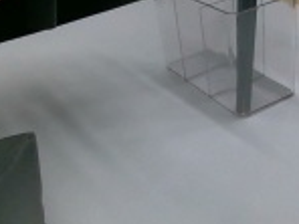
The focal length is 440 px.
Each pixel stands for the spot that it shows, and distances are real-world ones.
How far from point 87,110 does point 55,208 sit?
0.399ft

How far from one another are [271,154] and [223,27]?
0.094 m

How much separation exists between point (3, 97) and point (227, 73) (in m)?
0.232

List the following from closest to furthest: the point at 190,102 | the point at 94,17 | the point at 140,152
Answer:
the point at 140,152 → the point at 190,102 → the point at 94,17

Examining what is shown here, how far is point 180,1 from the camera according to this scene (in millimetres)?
348

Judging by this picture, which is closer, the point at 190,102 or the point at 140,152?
the point at 140,152

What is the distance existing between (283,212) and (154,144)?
0.381 ft

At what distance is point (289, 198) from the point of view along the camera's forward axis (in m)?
0.257

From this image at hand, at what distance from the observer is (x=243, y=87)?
327mm

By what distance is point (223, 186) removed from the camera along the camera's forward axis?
0.911 feet

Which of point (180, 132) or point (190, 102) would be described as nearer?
point (180, 132)

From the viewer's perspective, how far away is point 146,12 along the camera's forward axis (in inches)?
23.02

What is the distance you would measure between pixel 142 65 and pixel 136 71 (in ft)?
0.043

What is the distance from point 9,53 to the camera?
0.546 metres

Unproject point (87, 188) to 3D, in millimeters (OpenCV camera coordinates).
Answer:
(-41, 52, 302)

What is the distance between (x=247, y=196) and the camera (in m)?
0.265

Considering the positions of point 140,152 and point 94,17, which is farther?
point 94,17

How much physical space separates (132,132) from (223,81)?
0.081 metres

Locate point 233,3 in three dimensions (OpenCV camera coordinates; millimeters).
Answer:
(66, -85, 341)

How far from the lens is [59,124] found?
381 millimetres

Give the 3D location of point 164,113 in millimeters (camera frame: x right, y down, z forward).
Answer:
(14, 2, 363)

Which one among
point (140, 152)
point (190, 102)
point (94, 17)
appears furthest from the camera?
point (94, 17)

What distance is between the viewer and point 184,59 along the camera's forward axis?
0.381 metres
